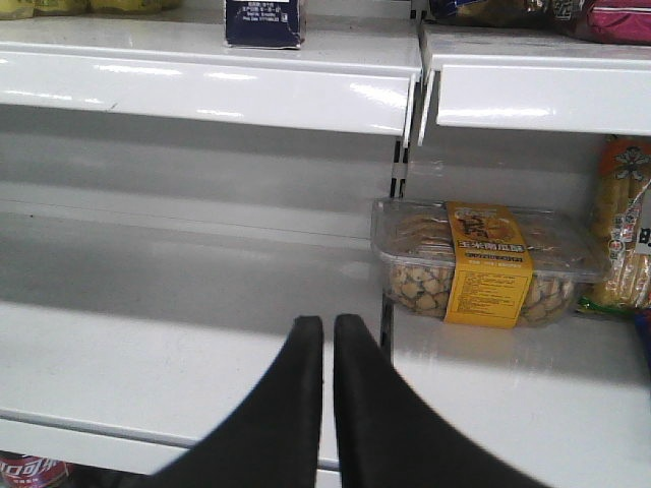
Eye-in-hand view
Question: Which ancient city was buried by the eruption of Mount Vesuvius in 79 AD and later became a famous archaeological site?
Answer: It was Pompeii.

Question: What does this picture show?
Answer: It shows mostly empty white store shelves with a few packaged foods on them, seen from behind a dark two-fingered gripper.

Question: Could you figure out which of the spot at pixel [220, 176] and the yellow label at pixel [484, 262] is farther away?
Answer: spot at pixel [220, 176]

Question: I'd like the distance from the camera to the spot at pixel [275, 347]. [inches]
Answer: 20.4

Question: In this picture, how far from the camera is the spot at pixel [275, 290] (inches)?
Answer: 24.0

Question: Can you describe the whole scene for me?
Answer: White metal shelves fill the view, with the left part of the middle level bare and a clear plastic container of small round tan snacks sitting on the right, wrapped in an orange-yellow label with Chinese writing. More packages are partly visible at the right edge and along the top shelf, including a dark blue box. Two dark gripper fingers reach up from the bottom of the frame, and part of a red can-like item peeks out at the lower left.

